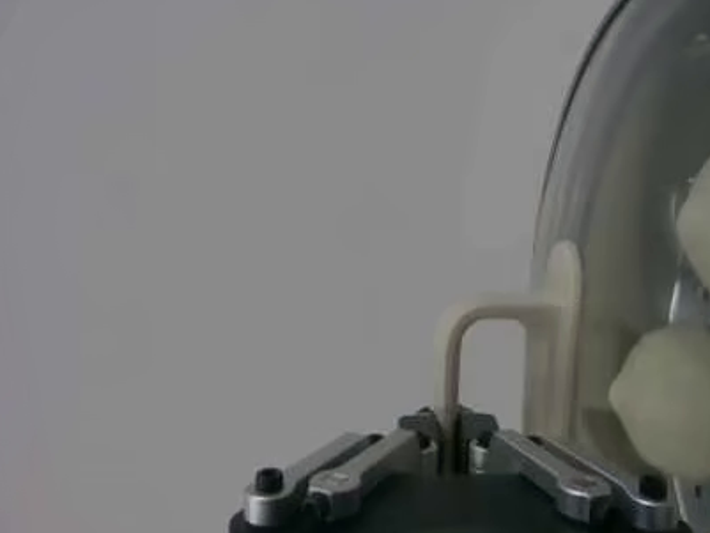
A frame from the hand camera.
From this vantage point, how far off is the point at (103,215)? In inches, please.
21 in
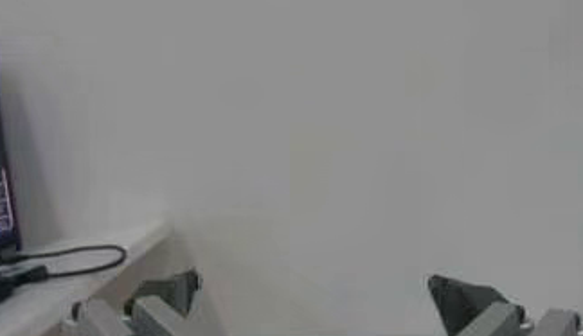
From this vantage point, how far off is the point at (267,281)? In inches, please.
29 in
